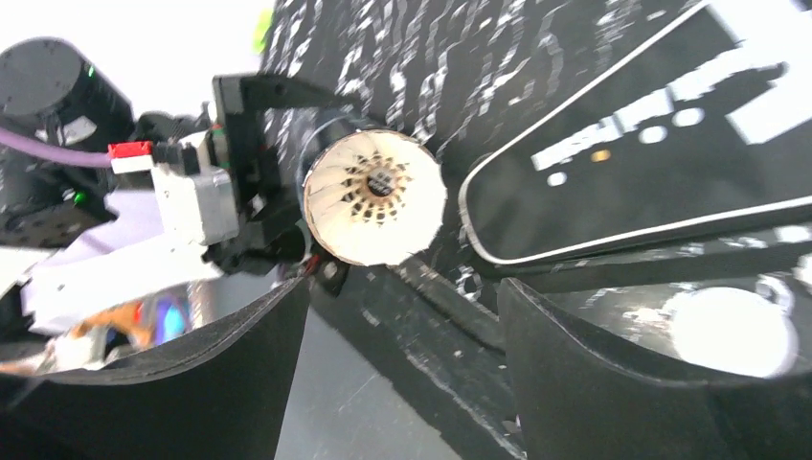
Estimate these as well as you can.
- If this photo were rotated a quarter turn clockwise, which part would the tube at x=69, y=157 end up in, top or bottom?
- Top.
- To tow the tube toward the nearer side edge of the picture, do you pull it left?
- Yes.
